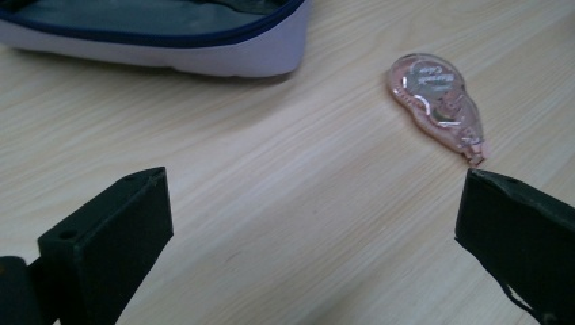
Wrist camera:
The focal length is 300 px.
Along the camera's viewing axis, the dispenser near (438, 103) is 20 centimeters out.
The camera sees the spot at (444, 182) at a depth of 17 centimeters.
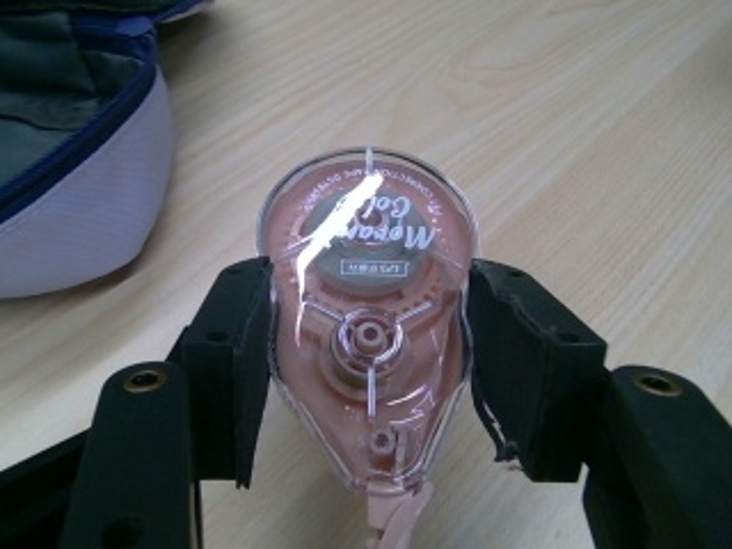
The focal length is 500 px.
Along the camera's viewing axis, the pink correction-tape dispenser near (369, 330) is 9 centimeters out.
The camera sees the spot at (675, 42) at a depth of 27 centimeters.
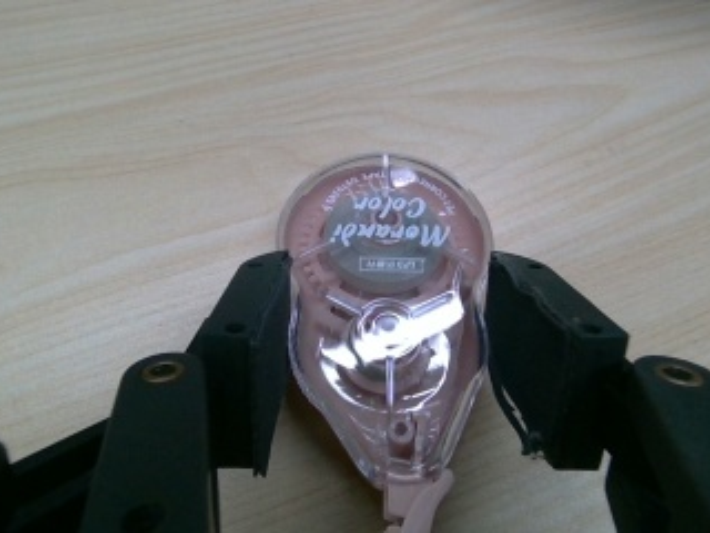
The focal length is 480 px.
Along the camera's viewing axis, the spot at (234, 200) is 14 centimeters out.
The camera sees the spot at (120, 43) at a depth of 17 centimeters.
